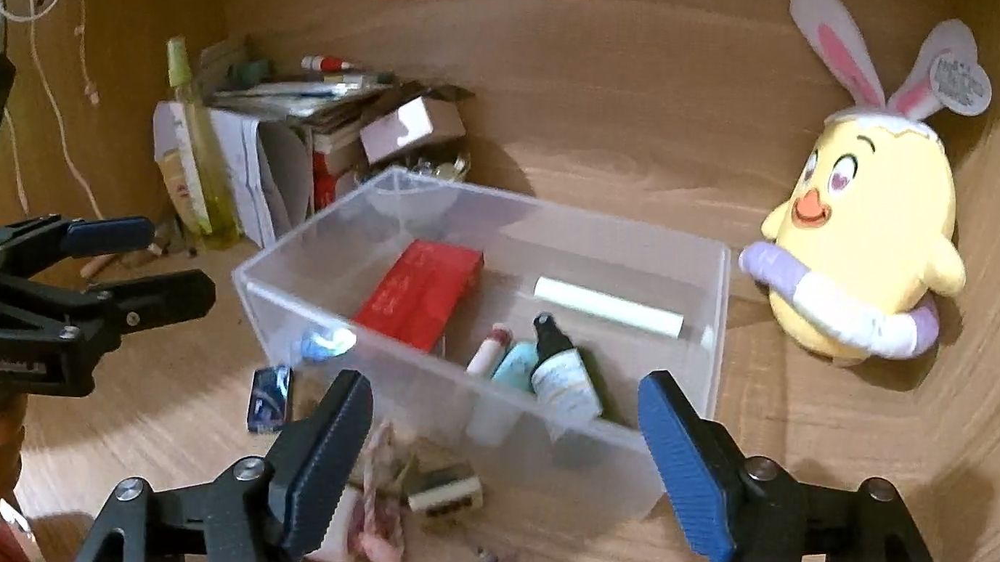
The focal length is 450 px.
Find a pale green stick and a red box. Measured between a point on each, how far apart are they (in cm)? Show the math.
Pale green stick: pixel (608, 318), depth ≈ 30.6 cm
Red box: pixel (423, 296), depth ≈ 29.2 cm
Gap in the image plane ≈ 12.7 cm
Depth gap = 30.6 - 29.2 = 1.4 cm
Total distance = √(gap in the image plane² + depth gap²) = √(12.7² + 1.4²) = 12.8 cm
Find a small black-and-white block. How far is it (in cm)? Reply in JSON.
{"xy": [445, 492], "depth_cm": 18.4}
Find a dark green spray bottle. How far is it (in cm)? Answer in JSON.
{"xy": [565, 369], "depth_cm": 22.5}
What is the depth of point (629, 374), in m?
0.272
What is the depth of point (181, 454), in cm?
20.8
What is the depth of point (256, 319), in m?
0.248
